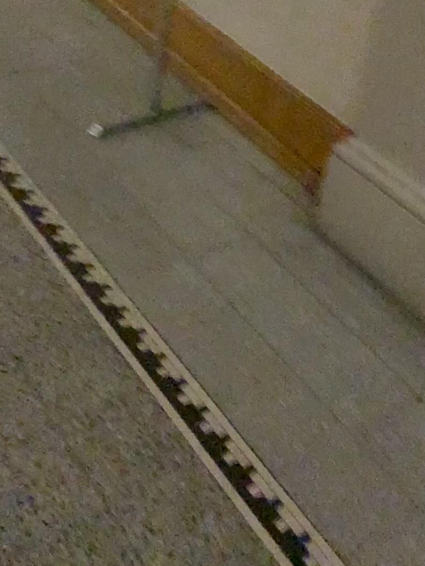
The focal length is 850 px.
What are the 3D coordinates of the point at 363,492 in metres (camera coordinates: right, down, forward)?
(0.28, 0.39, 1.65)

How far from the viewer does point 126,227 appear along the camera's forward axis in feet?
6.98

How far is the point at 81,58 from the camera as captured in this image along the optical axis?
2.73 meters

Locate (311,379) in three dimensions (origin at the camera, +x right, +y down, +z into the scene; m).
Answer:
(0.21, 0.20, 1.84)

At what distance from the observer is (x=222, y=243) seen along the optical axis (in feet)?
7.01

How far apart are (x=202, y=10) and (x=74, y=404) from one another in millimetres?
1409

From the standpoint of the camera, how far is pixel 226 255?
2.10m

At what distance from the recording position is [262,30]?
2.38 m

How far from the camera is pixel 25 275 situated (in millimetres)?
1953

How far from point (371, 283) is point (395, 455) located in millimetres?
513

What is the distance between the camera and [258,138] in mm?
2487

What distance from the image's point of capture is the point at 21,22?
287cm

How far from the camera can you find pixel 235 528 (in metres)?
1.55

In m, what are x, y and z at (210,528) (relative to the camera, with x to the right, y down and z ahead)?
(0.00, 0.43, 1.55)

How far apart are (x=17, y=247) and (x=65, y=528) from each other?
748mm

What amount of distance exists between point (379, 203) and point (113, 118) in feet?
2.92
